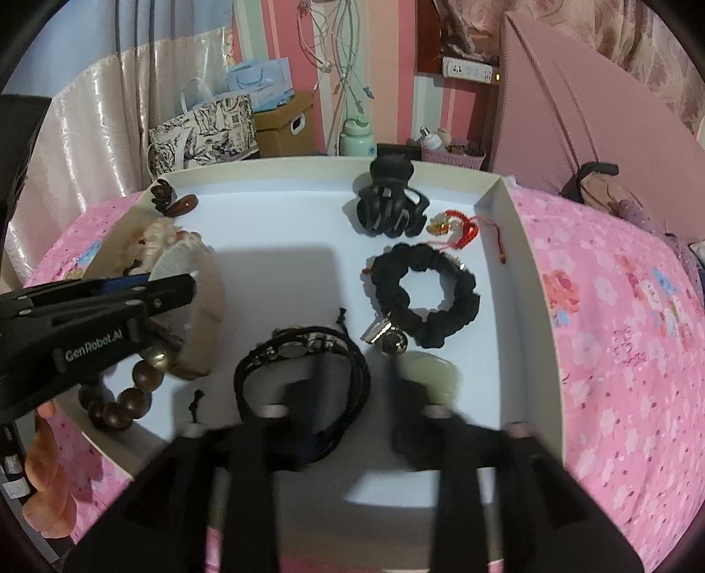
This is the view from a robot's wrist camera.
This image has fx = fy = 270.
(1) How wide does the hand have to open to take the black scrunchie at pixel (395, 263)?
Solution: ~6.4 cm
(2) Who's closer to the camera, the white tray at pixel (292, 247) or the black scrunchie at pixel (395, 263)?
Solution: the black scrunchie
